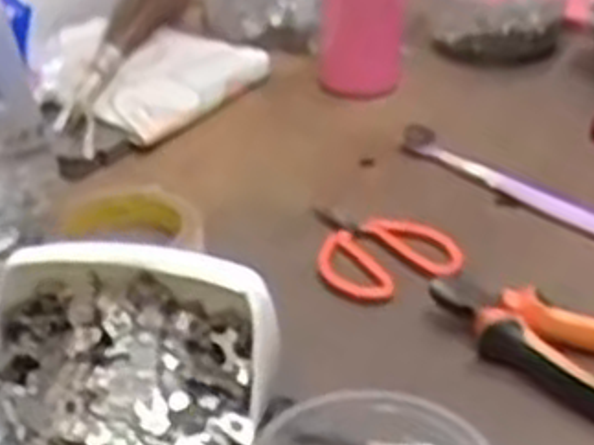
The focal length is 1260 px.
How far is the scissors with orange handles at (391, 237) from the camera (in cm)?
77.6
